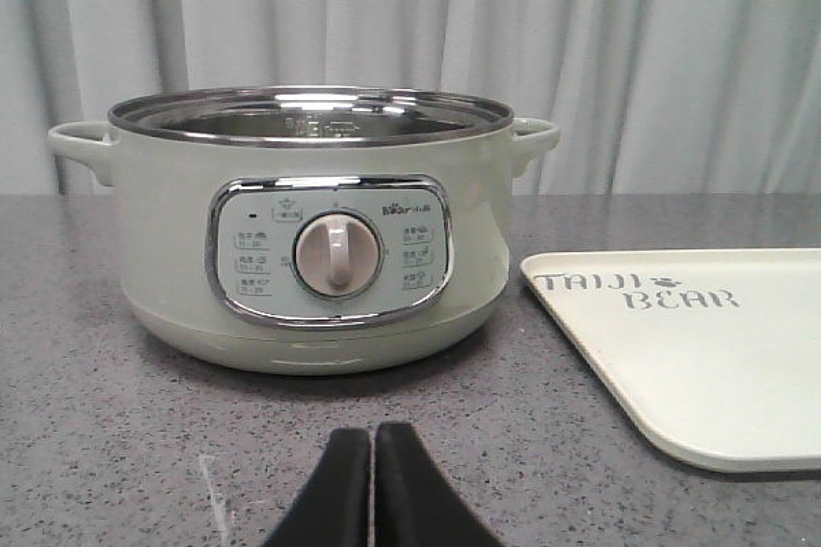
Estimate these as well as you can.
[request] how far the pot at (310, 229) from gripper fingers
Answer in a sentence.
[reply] That's about 20.0 cm.
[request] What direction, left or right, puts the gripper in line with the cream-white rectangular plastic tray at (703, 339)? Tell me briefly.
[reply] My answer: right.
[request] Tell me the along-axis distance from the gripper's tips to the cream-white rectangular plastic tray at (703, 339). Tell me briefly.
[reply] About 27.6 cm, forward only.
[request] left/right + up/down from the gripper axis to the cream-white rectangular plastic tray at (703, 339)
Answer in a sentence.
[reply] Move 21.2 cm to the right and 10.5 cm down.
